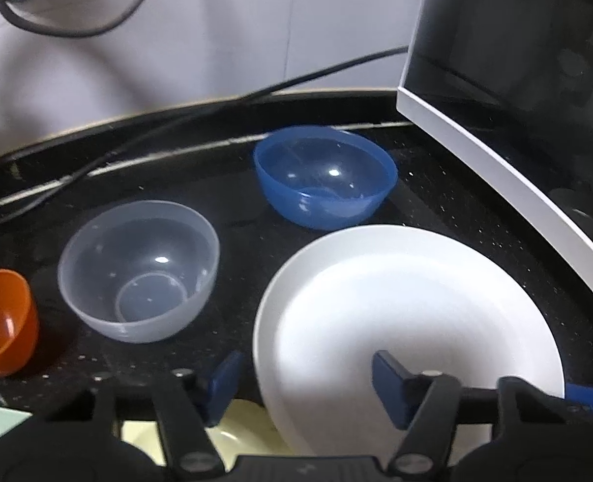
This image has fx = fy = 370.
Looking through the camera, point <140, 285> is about 21.1 cm away.
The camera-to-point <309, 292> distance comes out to 19.5 cm.
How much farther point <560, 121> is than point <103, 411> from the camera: 13.7 cm.
